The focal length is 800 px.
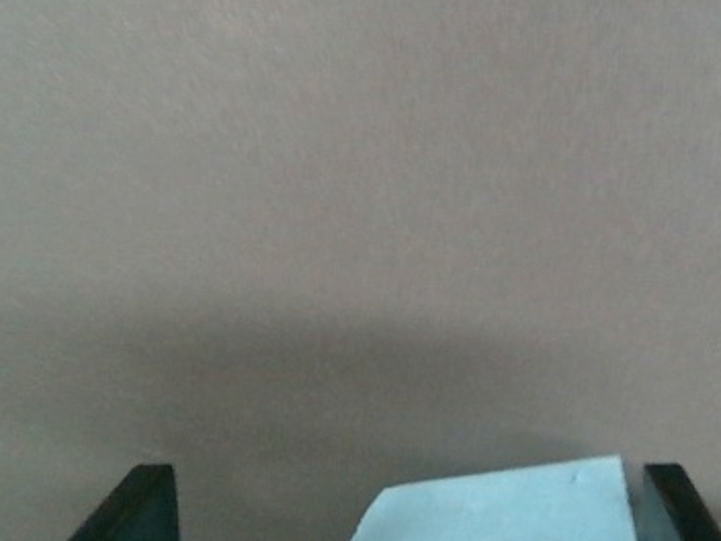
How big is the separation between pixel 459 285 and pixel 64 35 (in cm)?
13.1

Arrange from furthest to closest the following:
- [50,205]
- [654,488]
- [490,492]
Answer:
[50,205] → [490,492] → [654,488]

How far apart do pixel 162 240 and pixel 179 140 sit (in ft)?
0.092

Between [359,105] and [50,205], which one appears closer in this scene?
[359,105]

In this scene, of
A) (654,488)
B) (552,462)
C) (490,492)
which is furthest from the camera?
(552,462)

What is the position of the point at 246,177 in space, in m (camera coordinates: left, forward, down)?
(0.030, 0.218, -0.026)

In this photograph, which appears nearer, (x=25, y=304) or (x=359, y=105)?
(x=359, y=105)

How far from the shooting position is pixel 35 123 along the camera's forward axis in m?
0.232

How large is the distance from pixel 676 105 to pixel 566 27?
0.112ft

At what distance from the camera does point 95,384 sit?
0.767ft

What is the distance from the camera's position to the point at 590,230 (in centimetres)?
19.7

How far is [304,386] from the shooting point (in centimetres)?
21.9

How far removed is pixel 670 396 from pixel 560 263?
0.143 feet

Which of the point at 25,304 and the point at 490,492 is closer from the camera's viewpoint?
the point at 490,492

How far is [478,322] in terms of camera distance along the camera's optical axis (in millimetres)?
206

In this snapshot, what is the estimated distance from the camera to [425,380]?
210mm

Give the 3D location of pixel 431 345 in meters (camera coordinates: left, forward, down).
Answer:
(-0.019, 0.209, 0.019)

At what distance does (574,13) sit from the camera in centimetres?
19.3

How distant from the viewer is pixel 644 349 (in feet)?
0.643

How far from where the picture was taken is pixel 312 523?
0.726ft

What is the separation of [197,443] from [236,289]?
1.74 inches

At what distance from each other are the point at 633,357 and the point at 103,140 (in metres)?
0.155

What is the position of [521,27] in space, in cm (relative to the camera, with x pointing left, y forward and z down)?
(-4.1, 19.7, -6.2)
